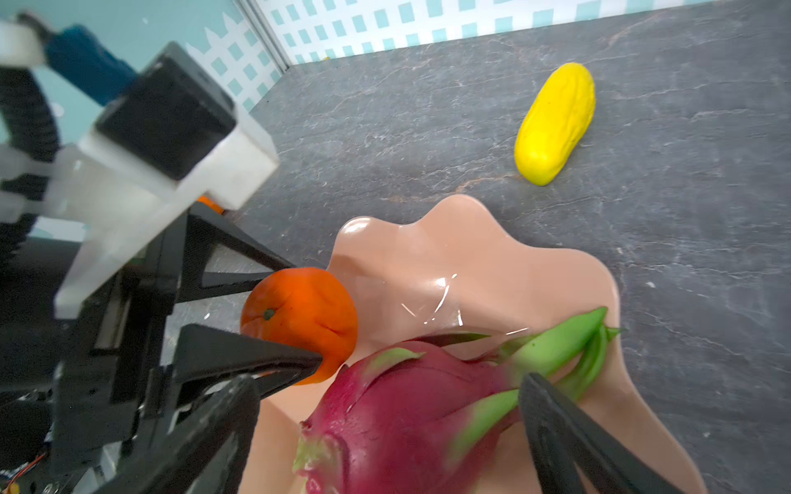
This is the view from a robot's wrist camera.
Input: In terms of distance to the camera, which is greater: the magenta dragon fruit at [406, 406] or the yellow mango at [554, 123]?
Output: the yellow mango
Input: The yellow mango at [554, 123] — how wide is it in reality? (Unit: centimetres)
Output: approximately 5.4 cm
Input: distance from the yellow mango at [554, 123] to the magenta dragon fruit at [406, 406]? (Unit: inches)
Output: approximately 10.0 in
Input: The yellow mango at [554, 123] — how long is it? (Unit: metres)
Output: approximately 0.117 m
